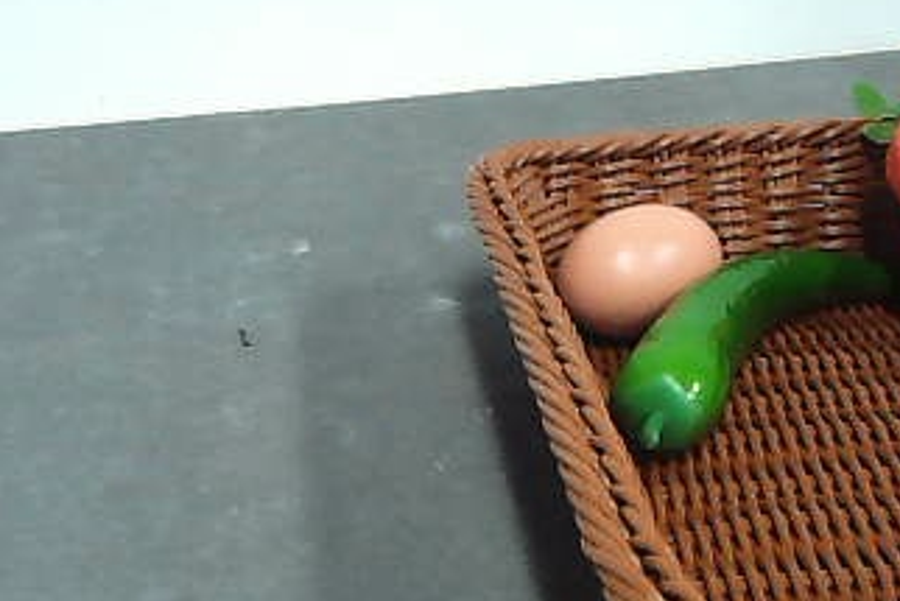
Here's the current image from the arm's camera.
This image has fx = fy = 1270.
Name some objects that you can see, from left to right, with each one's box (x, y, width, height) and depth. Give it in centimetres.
brown egg: [556, 204, 165, 137]; 41.5 cm
green chili pepper: [612, 249, 280, 204]; 35.4 cm

